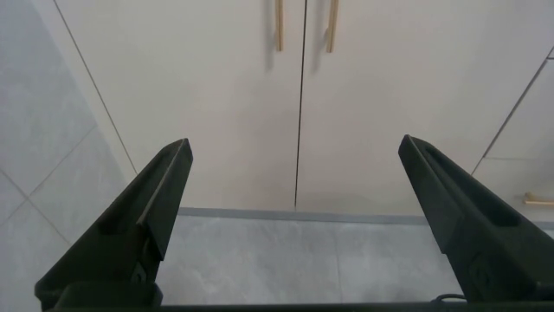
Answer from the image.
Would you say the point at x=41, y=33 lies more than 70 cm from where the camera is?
no
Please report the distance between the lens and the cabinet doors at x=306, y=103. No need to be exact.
45 cm
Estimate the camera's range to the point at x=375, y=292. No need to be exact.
67 cm
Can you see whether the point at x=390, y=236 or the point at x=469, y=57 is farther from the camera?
the point at x=390, y=236
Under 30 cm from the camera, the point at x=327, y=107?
no
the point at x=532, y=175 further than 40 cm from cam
yes
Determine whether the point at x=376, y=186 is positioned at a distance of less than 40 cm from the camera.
no
